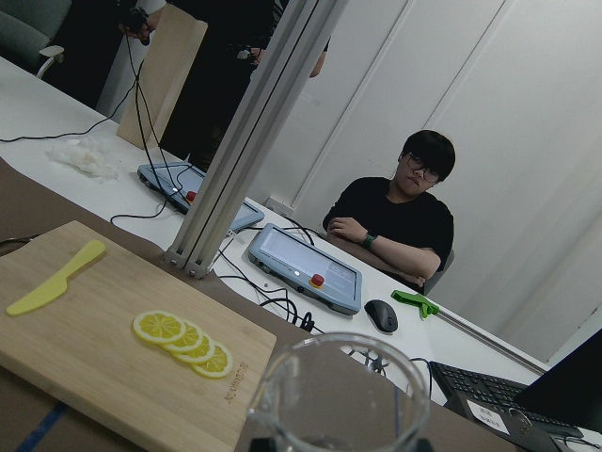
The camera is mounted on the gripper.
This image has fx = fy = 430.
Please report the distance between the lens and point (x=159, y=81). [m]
1.20 m
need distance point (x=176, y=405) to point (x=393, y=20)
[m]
2.27 m
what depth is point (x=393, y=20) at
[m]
2.24 m
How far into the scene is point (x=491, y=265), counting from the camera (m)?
2.57 m
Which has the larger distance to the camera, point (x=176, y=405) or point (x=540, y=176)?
Point (x=540, y=176)
